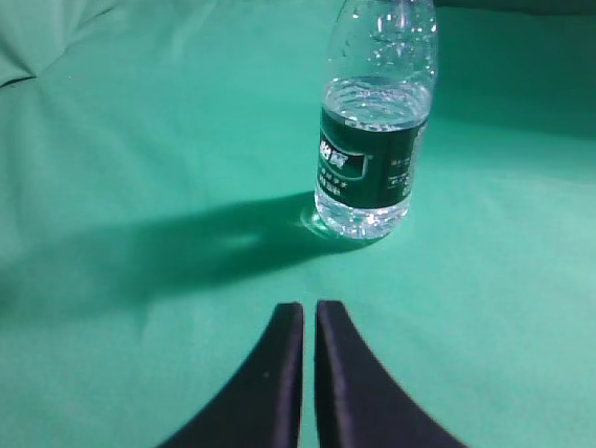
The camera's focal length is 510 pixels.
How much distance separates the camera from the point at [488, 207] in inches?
13.9 inches.
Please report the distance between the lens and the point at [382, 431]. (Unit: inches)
2.8 inches.
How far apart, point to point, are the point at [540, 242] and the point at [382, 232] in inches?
4.1 inches.
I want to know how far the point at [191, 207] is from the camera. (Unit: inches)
13.5 inches.
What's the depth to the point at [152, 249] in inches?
12.4 inches.
